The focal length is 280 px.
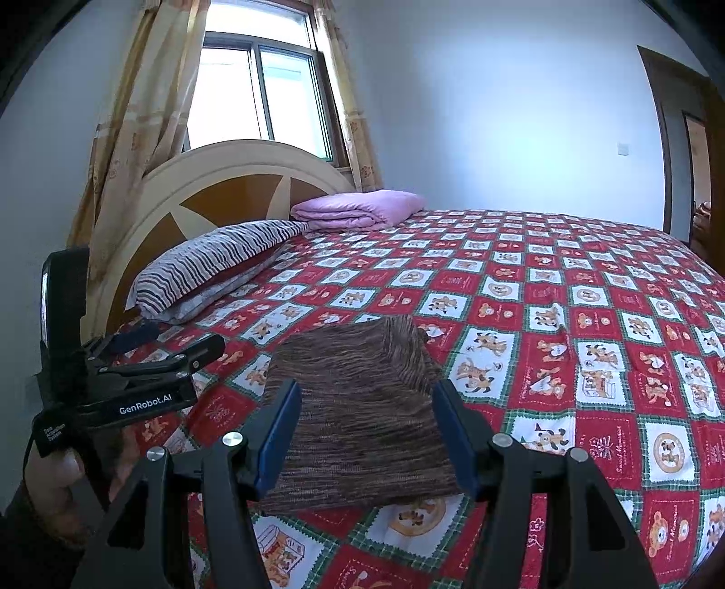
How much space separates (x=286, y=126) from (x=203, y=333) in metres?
1.467

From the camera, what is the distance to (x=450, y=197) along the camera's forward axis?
2.029 meters

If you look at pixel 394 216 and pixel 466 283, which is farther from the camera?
pixel 394 216

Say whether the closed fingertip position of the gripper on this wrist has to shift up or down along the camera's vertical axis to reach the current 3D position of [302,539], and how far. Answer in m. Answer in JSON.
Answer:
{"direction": "down", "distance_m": 0.155}

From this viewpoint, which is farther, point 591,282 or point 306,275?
point 306,275

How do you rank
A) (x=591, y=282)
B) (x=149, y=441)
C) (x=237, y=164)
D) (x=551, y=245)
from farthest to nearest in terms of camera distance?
1. (x=237, y=164)
2. (x=551, y=245)
3. (x=591, y=282)
4. (x=149, y=441)

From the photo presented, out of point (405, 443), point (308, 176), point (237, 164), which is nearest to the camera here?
point (405, 443)

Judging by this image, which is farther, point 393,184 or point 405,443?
point 393,184

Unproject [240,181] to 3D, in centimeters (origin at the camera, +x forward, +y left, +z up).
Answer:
(104.5, 55.0, 57.5)

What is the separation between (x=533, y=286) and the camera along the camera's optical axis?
0.491m

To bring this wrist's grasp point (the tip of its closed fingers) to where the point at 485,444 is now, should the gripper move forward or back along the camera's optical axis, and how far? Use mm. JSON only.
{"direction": "back", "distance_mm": 55}

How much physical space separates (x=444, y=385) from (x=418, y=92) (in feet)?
8.017

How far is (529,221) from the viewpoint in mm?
976

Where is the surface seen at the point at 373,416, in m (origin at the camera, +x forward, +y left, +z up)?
(0.257, -0.008, -0.102)

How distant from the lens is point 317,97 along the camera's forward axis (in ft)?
4.882

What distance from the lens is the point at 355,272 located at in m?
0.695

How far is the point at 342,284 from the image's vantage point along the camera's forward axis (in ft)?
2.104

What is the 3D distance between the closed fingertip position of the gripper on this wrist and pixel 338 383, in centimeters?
18.8

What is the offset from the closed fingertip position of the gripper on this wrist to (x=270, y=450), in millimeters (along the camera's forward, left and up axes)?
(-53, 31, -7)

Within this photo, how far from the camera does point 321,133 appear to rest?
162.0cm

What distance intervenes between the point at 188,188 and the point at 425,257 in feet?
3.037

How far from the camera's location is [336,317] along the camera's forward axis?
50.6cm

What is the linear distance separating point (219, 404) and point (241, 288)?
502 millimetres

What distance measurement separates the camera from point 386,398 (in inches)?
10.99

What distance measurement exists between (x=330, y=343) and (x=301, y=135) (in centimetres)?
170.8

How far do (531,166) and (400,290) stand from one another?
1880 millimetres

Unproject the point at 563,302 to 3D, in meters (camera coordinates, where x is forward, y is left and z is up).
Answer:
(0.414, -0.362, 0.017)
